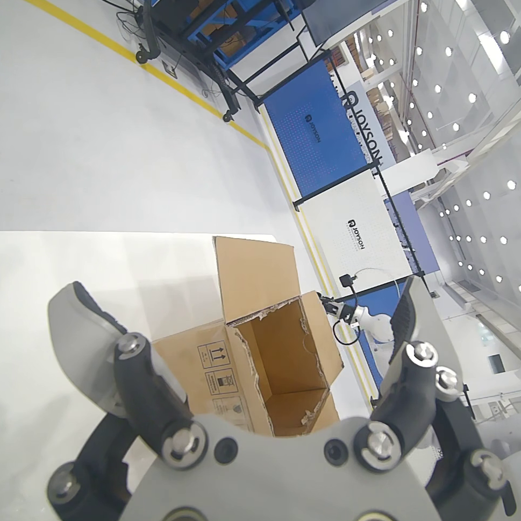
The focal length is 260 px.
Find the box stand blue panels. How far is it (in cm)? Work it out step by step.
Location: (319, 132)
Edge pixels: (280, 143), (345, 114)
Span in pixels = √((345 − 280)² + (143 − 114)²) = 71 px
True span ≈ 87.6 cm
Depth = focal length × true span / span in pixels = 260 × 87.6 / 71 = 320.8 cm
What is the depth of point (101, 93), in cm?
127.2
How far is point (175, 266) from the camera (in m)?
0.507
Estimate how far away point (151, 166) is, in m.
1.422
